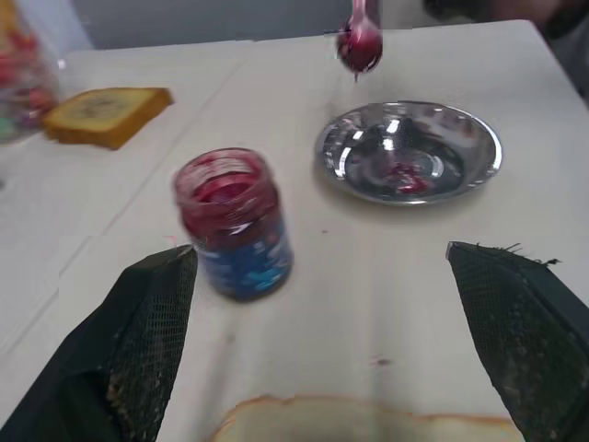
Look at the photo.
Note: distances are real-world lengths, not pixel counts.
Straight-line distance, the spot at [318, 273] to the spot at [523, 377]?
17.1 centimeters

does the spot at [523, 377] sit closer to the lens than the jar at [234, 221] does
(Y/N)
Y

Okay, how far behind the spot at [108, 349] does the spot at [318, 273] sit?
18.1 centimeters

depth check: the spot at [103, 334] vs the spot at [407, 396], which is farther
the spot at [407, 396]

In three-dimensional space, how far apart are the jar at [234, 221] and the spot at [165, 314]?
10.9 centimeters

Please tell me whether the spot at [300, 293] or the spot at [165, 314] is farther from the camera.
the spot at [300, 293]

